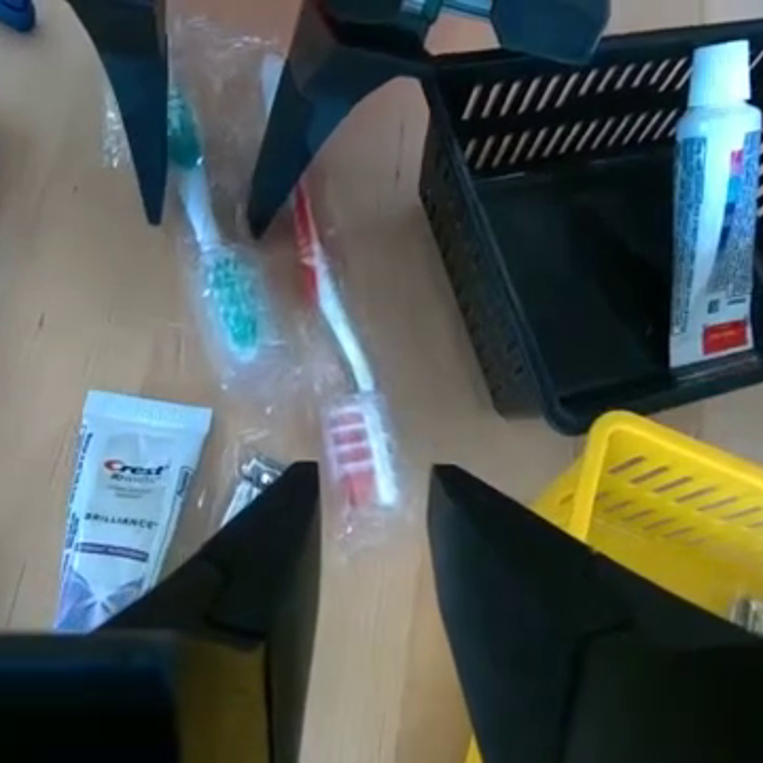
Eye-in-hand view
- Where would you grab the flat white Crest tube, its right or left side, to pull it out toward the nearest side edge of the image?
= left
- Poking the flat white Crest tube so it moves away from the image's vertical centre line: left or right side?
= right
